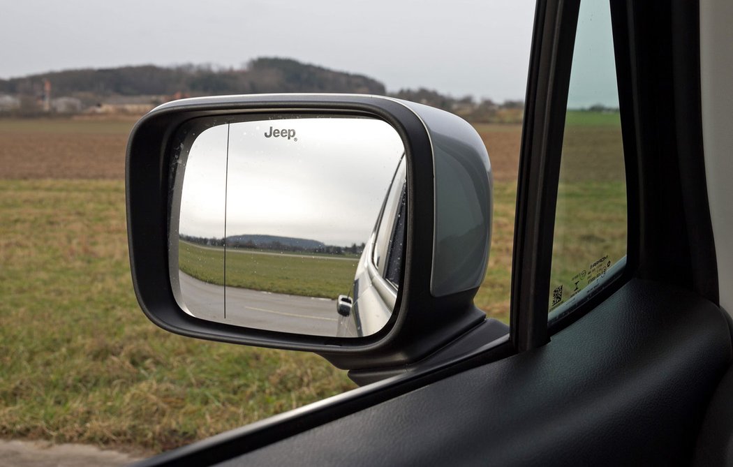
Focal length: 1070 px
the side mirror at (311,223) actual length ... 26 centimetres
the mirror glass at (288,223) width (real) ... 17 centimetres
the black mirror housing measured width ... 25 centimetres
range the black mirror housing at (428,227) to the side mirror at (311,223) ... 10 centimetres
